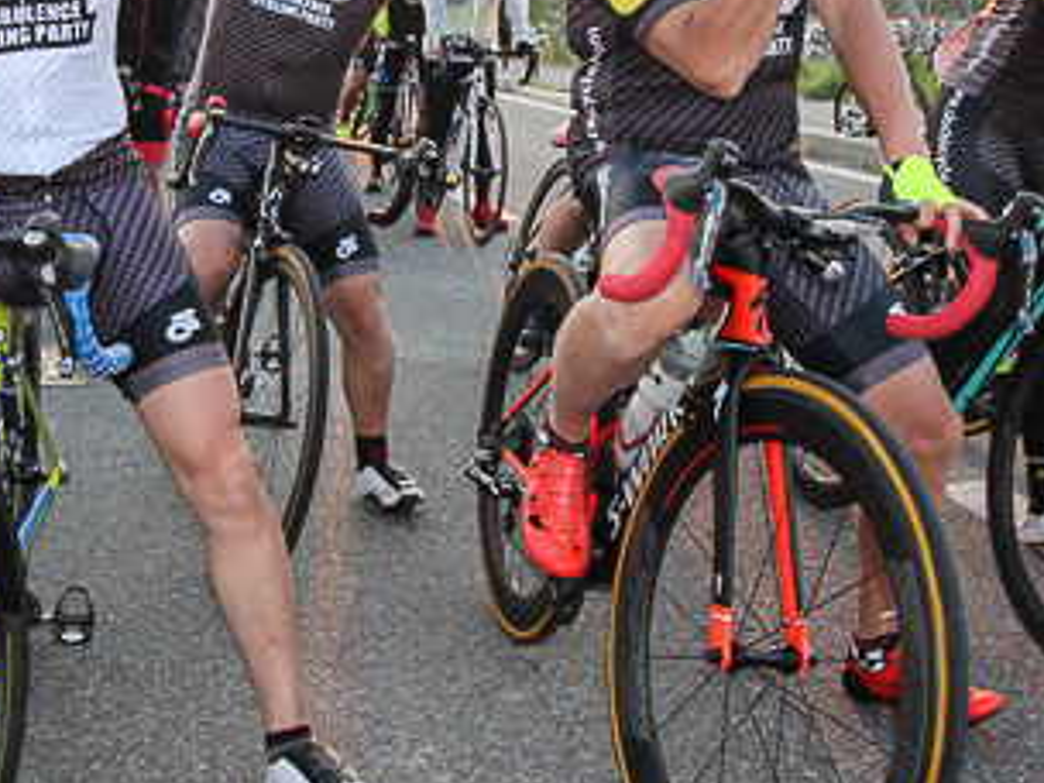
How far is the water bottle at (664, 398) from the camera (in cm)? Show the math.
Endpoints: (695, 329), (618, 468)
Actual size ≈ 32.0 cm
Size in the image = √((695 - 618)² + (468 - 329)²) = 159 px
Focal length ≈ 1560 px
Distance = focal length × actual size / size in the image = 1560 × 32.0 / 159 = 314.0 cm
